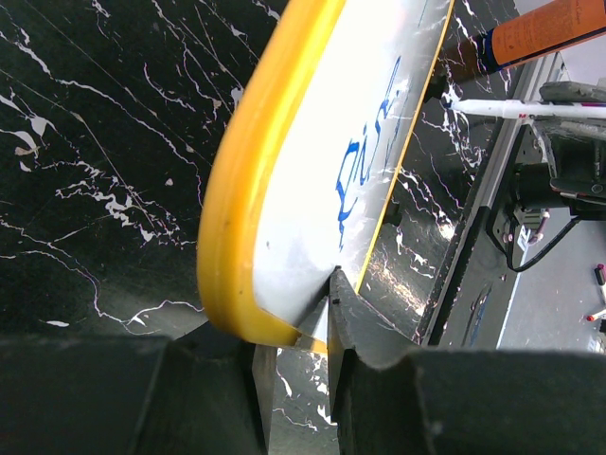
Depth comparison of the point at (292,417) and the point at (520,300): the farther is the point at (520,300).
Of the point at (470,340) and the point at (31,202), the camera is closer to the point at (31,202).
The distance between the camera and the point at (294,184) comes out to 7.2 centimetres.
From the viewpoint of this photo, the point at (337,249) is 12.5 centimetres away.
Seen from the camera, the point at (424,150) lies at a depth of 40.3 centimetres.
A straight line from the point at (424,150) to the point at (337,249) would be 31.7 centimetres long.
